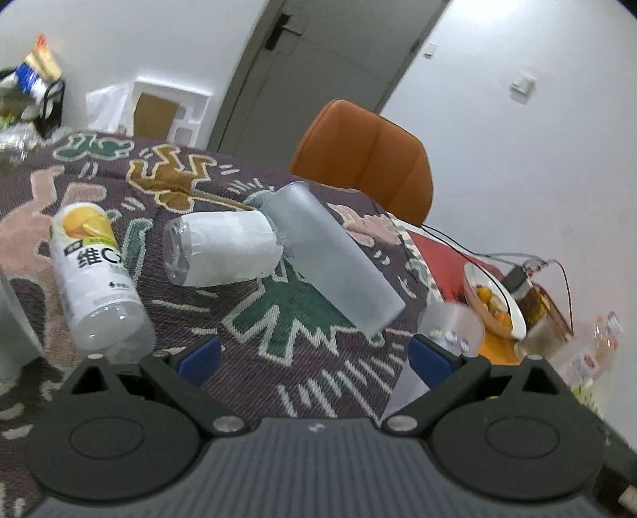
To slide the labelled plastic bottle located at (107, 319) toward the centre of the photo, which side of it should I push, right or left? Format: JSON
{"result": "left"}
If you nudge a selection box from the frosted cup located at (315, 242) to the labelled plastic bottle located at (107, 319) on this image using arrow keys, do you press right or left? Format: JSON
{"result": "left"}
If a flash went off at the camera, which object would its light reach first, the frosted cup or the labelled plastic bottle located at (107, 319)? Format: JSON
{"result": "the labelled plastic bottle"}
